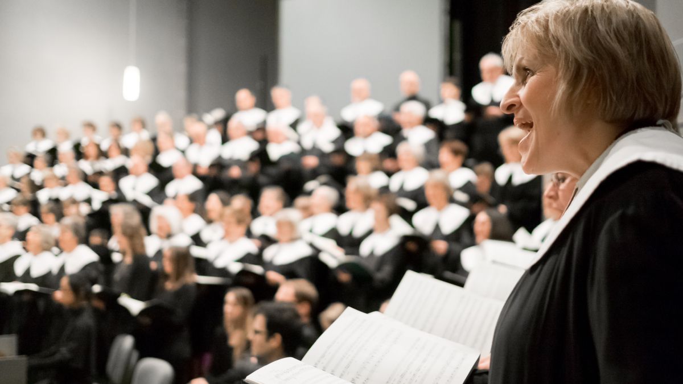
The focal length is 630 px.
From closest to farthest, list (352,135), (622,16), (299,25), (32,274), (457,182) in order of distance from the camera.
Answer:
(622,16)
(32,274)
(457,182)
(352,135)
(299,25)

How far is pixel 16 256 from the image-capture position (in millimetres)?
4449

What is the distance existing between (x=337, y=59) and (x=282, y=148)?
74.1 inches

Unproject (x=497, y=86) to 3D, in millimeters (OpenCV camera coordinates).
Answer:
(1396, -946, 5637)

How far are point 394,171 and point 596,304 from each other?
542cm

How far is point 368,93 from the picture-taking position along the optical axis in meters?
7.13

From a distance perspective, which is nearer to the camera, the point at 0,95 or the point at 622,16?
the point at 622,16

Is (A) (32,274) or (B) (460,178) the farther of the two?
(B) (460,178)

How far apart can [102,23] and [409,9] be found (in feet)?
11.1

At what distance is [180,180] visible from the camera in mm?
6715

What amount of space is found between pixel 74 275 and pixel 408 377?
462 cm

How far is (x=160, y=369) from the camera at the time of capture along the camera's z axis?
3.61 meters

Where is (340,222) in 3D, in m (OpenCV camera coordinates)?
(-0.01, 0.28, 5.69)

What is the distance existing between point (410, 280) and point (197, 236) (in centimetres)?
515

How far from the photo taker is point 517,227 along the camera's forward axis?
15.7 feet

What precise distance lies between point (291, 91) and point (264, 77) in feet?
1.37

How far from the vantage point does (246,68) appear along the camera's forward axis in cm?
834

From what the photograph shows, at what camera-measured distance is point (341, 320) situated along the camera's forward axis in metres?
1.03

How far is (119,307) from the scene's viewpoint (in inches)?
191

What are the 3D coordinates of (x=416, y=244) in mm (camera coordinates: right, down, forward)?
(569, 398, 4801)

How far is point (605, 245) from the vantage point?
638mm

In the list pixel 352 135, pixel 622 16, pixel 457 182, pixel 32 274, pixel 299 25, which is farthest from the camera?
pixel 299 25

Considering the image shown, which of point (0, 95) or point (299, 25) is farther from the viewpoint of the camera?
point (299, 25)
